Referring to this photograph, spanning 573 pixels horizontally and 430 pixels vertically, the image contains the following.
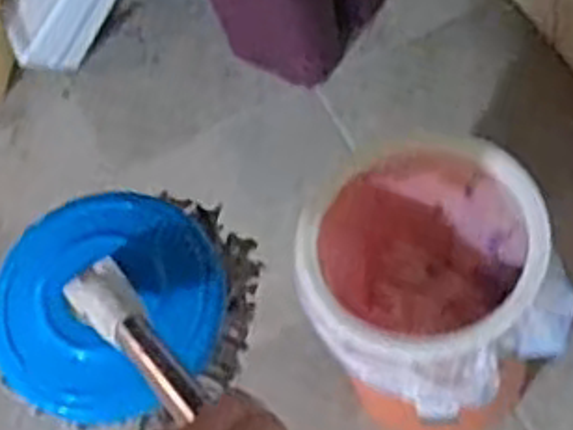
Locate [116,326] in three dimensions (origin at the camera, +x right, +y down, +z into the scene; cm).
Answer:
(-10.1, 6.6, 64.6)

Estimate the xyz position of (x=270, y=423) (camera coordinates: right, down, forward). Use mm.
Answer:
(-7, 90, 479)

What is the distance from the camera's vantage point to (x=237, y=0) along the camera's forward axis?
143.7cm

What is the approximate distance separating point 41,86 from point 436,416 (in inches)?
29.58

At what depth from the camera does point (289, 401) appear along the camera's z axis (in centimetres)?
119.5

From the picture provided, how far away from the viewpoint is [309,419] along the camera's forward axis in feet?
3.908

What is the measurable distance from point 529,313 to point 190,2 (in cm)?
74.2

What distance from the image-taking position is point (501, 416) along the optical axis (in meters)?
1.176

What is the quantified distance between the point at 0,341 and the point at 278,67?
0.789 meters

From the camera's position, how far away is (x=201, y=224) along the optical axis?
76.2 cm

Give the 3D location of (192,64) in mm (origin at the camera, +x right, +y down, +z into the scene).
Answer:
(-129, -207, 1468)

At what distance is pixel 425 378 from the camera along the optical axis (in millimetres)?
932

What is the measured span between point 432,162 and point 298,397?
12.14 inches

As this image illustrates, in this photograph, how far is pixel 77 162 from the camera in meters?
1.410

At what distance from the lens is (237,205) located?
134.5cm

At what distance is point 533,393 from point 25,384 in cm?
64.5

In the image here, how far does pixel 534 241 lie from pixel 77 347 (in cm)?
42.9

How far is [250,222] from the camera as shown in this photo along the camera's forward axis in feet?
4.342
